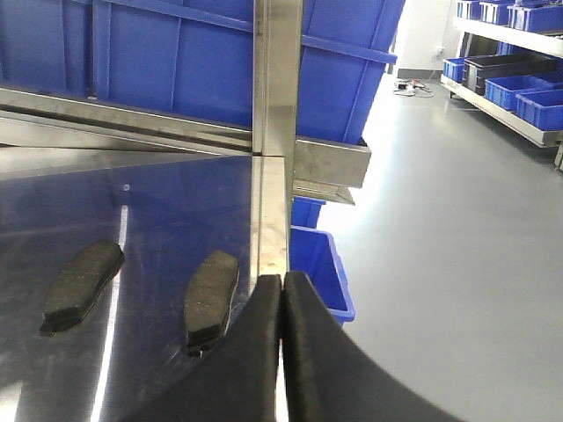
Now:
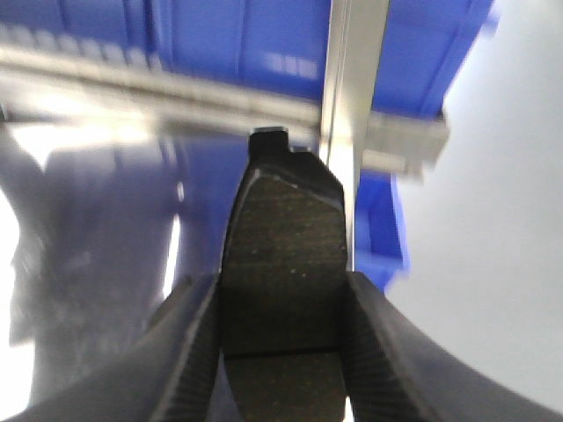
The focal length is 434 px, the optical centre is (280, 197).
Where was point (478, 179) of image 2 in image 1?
[414, 259]
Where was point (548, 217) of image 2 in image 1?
[484, 289]
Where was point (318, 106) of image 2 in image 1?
[249, 134]
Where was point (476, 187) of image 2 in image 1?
[413, 266]
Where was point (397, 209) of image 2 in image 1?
[338, 269]
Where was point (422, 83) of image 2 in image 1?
[342, 112]
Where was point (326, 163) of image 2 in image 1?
[259, 172]
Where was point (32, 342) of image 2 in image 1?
out of view
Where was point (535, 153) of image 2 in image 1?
[461, 234]
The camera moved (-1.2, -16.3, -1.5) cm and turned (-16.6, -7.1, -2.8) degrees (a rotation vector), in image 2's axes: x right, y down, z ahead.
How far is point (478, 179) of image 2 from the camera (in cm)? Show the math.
Same point in image 1: (414, 259)
Lens distortion: small
Corrected for the turn = (414, 259) rotated by (16.6, 7.1, 2.8) degrees = (475, 140)
Parallax in y = 140 - 179 = -39 px
Pixels from centre = 140 - 197 = -57 px
Depth = (focal length * move down - pixels from centre * move ahead) / parallax = (434 * (-16.3) - (-57) * (-1.5)) / (-39) = (-7074.2 - 85.5) / (-39) = -7159.7 / (-39) = 183.6 cm
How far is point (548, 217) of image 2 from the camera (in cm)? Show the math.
Same point in image 1: (484, 289)
Lens distortion: small
Corrected for the turn = (484, 289) rotated by (16.6, 7.1, 2.8) degrees = (547, 175)
Parallax in y = 175 - 217 = -42 px
Pixels from centre = 175 - 197 = -22 px
Depth = (focal length * move down - pixels from centre * move ahead) / parallax = (434 * (-16.3) - (-22) * (-1.5)) / (-42) = (-7074.2 - 33) / (-42) = -7107.2 / (-42) = 169.2 cm
